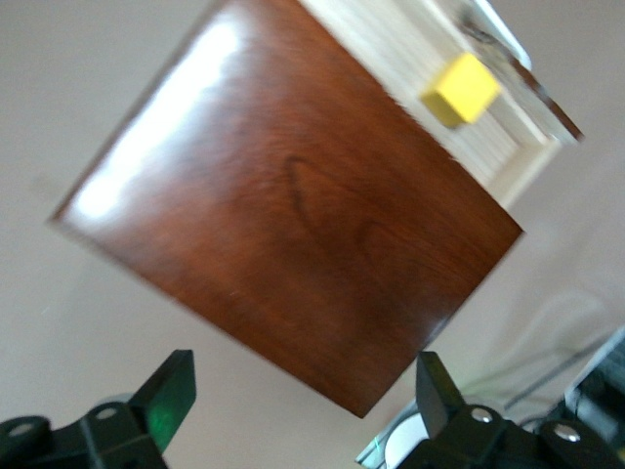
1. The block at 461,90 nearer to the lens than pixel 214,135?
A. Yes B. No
B
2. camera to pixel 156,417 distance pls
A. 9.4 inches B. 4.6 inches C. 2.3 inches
B
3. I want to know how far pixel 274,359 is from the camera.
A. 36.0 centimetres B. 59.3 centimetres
A
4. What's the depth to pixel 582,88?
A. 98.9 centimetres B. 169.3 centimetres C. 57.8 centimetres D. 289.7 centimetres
C
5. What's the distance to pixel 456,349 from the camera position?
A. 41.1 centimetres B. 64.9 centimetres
B
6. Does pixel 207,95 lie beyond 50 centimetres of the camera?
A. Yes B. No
B
